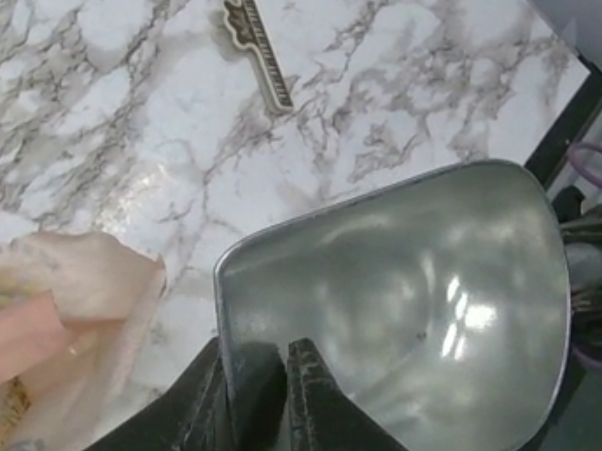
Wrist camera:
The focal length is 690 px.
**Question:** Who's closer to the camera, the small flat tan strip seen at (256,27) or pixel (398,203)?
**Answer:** Pixel (398,203) is the nearer one.

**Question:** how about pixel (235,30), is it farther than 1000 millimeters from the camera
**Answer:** no

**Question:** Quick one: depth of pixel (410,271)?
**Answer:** 19.2 centimeters, roughly.

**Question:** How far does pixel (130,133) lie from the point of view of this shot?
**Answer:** 50.8 centimeters from the camera.

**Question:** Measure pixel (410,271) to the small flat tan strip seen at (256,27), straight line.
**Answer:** Just about 43.3 centimeters.

